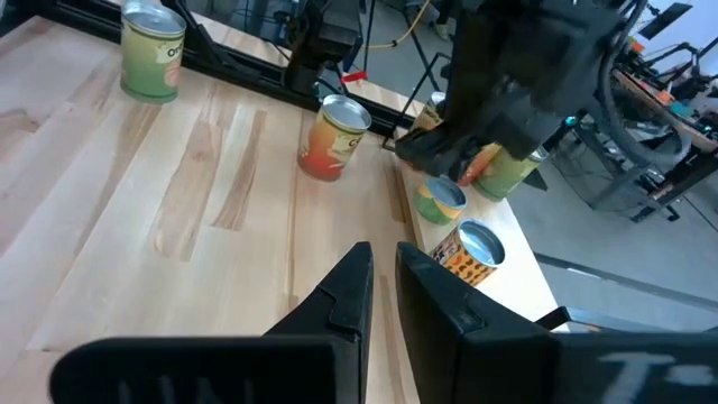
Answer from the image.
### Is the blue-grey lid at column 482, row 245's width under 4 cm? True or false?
False

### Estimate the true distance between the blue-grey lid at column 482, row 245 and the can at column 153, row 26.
Roughly 45 cm.

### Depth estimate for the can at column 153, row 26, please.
The depth is 42 cm.

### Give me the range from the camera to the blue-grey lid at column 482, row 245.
Estimated at 40 cm.

